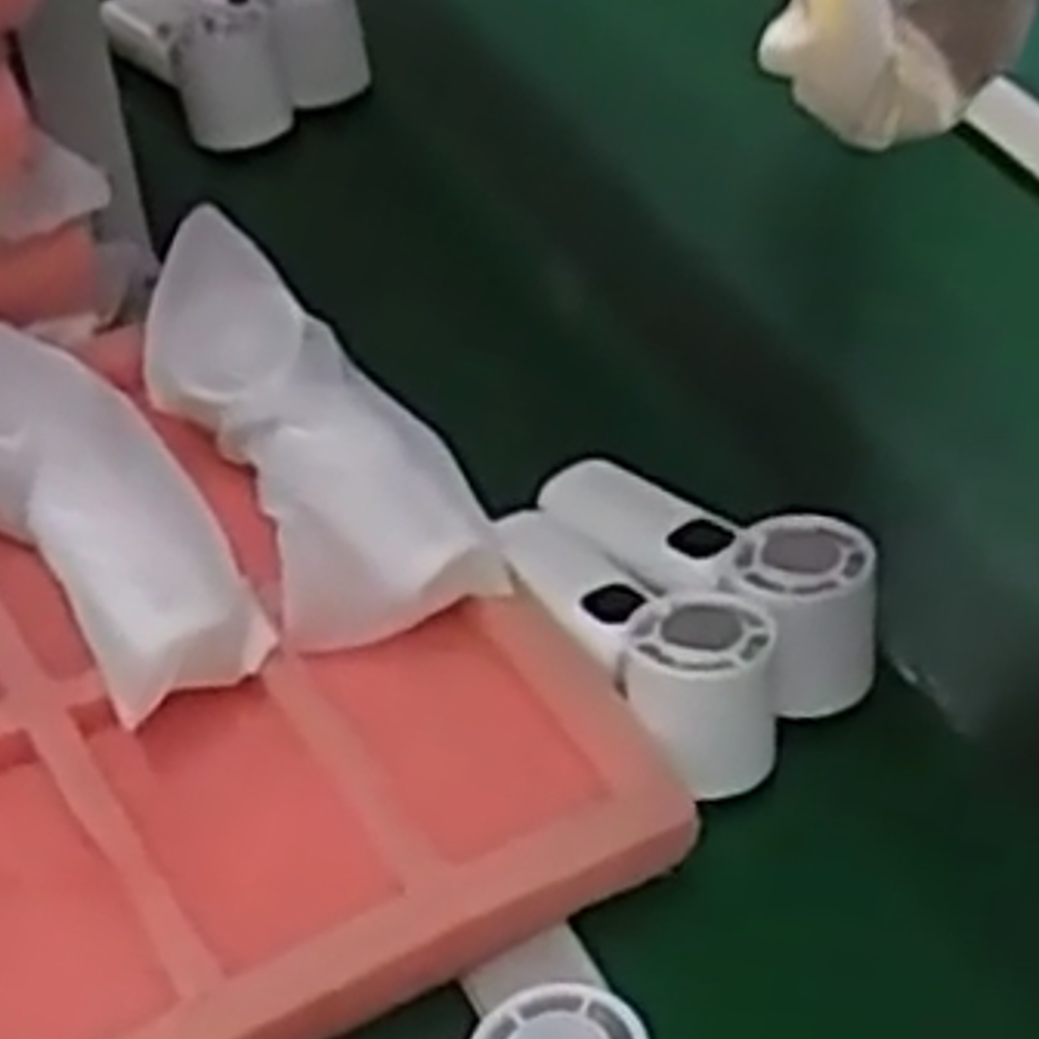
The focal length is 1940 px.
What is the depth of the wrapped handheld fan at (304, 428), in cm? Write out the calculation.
Opposite edges: (184, 219), (416, 627)
True span ≈ 18.1 cm
Span in pixels = √((416 - 184)² + (627 - 219)²) = 469 px
Distance from the camera = focal length × true span / span in pixels = 1940 × 18.1 / 469 = 74.9 cm
